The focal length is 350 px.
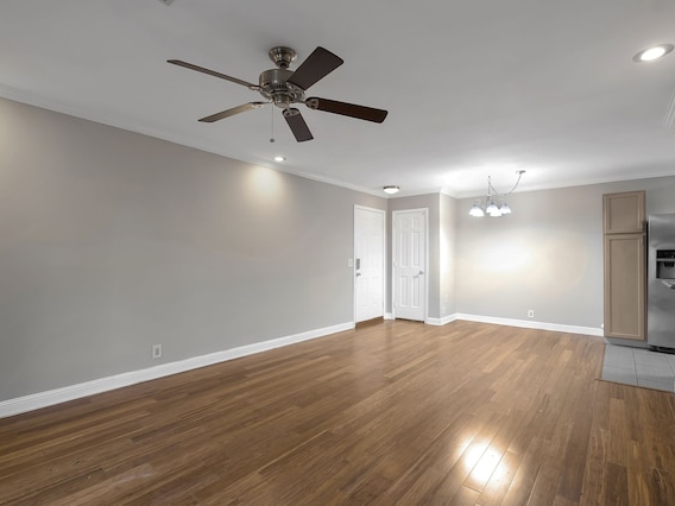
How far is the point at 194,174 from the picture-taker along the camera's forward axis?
379 cm

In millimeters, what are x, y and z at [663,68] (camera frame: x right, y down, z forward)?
(2141, -1212, 2278)

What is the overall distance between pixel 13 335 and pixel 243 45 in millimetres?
2788

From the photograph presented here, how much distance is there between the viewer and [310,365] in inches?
156

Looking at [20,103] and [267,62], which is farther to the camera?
[20,103]

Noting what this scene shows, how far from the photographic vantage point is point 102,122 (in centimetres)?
313

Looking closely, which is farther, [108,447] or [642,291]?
[642,291]

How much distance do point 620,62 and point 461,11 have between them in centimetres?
126

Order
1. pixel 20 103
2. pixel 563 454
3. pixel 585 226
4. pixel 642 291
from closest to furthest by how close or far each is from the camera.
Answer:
pixel 563 454 → pixel 20 103 → pixel 642 291 → pixel 585 226

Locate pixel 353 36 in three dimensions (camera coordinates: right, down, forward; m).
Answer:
(0.09, -1.23, 1.96)

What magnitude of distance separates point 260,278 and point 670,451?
13.0 feet

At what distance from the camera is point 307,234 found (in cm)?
512

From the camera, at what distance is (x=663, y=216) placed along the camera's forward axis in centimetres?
439

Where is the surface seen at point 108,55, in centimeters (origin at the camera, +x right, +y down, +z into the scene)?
(-145, -125, 218)

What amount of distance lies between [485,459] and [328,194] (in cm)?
416

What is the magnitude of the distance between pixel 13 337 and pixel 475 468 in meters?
3.46

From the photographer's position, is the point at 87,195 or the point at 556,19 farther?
the point at 87,195

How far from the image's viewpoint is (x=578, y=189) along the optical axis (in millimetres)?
5522

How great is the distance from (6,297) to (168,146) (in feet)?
6.21

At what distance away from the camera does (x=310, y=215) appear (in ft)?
17.0

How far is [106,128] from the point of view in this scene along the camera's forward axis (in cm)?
316

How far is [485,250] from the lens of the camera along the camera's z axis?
21.0ft

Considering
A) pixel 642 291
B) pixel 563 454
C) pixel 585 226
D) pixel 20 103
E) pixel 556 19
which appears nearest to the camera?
pixel 556 19
